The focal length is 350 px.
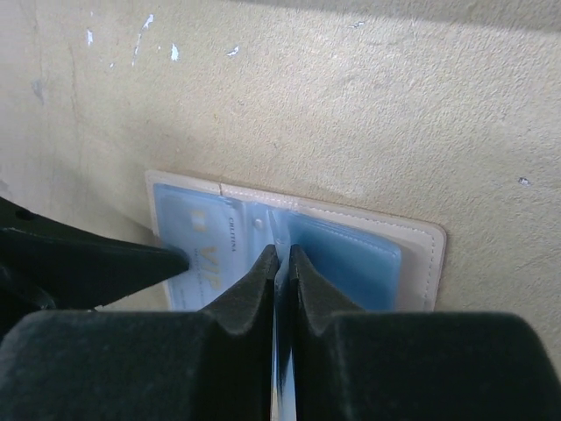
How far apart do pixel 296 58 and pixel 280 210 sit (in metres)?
0.062

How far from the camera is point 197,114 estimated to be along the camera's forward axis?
0.165m

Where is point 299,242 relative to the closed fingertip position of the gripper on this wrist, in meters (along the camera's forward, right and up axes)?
(0.001, 0.007, 0.004)

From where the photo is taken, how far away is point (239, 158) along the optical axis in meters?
0.159

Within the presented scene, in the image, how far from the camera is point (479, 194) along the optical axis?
108 mm

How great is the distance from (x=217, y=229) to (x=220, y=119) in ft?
0.179

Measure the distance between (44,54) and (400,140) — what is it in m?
0.241

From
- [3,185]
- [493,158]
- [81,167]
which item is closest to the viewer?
[493,158]

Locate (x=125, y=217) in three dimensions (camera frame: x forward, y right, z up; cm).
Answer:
(23.0, -10.8, -0.2)

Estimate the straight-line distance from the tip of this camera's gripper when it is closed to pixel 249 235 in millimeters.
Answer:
24

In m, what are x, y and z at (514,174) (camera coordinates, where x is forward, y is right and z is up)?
(0.101, 0.068, 0.012)

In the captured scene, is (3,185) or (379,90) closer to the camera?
(379,90)

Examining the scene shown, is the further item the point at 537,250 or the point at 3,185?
the point at 3,185

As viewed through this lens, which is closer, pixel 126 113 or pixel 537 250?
pixel 537 250

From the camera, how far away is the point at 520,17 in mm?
90

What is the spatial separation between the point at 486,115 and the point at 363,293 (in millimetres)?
78

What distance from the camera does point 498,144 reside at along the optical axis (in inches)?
3.98

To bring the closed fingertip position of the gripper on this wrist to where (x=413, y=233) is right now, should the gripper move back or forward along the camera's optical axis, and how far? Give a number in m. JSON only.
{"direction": "back", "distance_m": 0.026}

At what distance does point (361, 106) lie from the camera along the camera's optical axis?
121mm

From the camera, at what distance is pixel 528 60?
3.61 inches

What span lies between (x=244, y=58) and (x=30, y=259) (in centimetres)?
14.1

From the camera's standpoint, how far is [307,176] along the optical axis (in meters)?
0.141

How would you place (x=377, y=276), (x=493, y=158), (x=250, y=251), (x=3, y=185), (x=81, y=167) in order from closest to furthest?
(x=493, y=158) → (x=377, y=276) → (x=250, y=251) → (x=81, y=167) → (x=3, y=185)

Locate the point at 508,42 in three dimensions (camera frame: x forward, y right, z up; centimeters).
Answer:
(9.3, 6.1, 4.7)

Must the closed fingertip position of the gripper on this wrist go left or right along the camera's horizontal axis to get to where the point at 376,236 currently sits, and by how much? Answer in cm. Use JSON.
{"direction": "right", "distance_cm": 3.6}

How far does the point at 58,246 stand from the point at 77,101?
10.8 cm

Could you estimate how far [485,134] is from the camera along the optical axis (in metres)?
0.102
